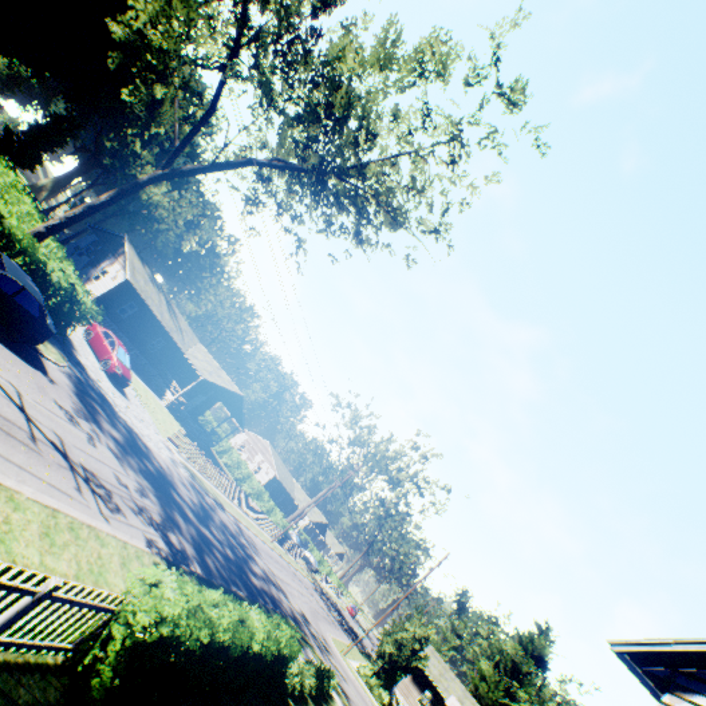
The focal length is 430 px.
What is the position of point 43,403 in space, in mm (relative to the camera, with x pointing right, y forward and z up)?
(-9586, 12520, -1595)

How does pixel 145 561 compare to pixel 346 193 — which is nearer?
pixel 145 561

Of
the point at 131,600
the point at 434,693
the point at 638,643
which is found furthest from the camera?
the point at 434,693

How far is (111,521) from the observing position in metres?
11.2

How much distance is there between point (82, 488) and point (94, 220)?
78.8 metres

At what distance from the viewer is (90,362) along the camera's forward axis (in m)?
22.8

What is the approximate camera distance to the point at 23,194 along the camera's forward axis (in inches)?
1117

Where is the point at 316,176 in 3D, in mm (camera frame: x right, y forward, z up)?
(-1822, 21039, 8434)

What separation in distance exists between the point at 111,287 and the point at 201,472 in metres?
17.6

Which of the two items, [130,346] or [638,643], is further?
[130,346]

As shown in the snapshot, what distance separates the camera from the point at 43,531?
7.78 meters

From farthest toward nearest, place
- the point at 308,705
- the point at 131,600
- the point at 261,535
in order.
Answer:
the point at 261,535 → the point at 308,705 → the point at 131,600

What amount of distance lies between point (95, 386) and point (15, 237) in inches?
284

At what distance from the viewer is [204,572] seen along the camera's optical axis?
15.5 m

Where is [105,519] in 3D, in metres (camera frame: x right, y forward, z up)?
(-6.74, 10.94, -4.52)

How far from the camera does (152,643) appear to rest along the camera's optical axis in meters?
6.30

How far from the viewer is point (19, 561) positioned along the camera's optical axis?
21.6ft

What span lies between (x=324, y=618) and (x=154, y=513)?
3121 centimetres

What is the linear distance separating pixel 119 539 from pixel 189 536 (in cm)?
702

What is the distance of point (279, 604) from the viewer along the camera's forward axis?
24.0m

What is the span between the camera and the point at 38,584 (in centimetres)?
495

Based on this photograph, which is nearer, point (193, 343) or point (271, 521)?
point (271, 521)

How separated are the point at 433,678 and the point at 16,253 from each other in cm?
4965
